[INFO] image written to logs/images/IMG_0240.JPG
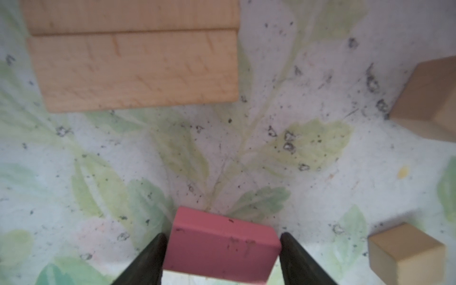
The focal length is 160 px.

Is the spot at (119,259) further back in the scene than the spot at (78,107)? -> Yes
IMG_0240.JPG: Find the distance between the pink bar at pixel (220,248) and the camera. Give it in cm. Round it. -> 8 cm
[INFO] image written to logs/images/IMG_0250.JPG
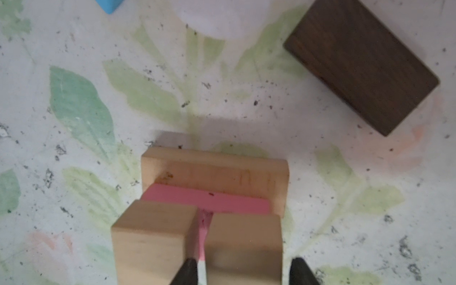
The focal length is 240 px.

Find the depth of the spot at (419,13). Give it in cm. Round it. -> 10 cm
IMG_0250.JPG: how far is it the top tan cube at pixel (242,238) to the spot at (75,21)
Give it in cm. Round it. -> 12 cm
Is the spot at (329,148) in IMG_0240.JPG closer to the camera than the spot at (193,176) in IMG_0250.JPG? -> Yes
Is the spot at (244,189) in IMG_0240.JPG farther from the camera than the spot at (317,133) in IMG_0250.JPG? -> No
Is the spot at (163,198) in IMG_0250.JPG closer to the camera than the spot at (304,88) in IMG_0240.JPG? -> No
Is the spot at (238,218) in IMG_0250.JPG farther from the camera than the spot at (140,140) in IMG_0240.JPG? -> Yes
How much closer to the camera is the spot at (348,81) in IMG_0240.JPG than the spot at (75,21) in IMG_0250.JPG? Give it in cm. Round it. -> 4 cm
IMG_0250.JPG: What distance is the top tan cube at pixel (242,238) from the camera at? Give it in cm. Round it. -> 9 cm
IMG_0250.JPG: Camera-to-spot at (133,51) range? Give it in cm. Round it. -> 12 cm
